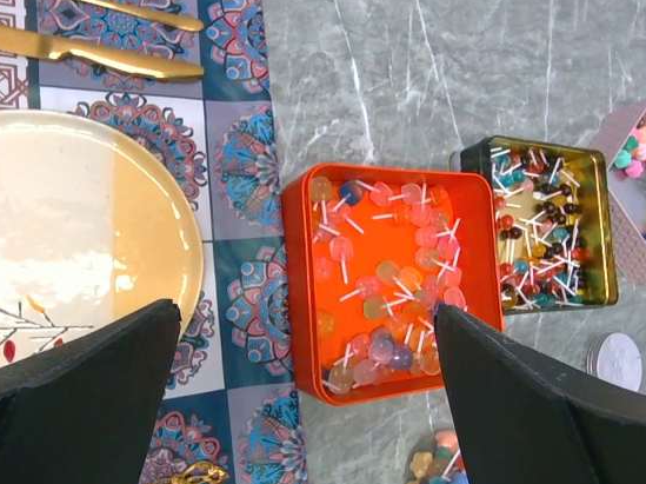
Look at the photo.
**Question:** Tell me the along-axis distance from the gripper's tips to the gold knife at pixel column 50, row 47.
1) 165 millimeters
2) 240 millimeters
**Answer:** 2)

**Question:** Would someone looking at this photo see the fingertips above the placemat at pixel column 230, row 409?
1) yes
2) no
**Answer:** 1)

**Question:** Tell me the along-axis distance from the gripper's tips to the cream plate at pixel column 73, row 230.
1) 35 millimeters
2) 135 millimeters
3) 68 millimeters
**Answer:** 2)

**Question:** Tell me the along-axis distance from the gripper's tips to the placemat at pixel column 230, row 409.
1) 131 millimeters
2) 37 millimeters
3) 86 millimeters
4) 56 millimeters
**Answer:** 4)

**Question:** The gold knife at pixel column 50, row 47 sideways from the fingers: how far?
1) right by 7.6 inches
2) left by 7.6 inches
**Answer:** 2)

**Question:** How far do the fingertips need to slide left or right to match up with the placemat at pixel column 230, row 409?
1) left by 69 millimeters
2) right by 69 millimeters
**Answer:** 1)

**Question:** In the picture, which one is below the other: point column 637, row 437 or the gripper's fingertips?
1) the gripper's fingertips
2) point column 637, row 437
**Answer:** 2)

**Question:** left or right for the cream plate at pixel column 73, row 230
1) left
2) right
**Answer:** 1)

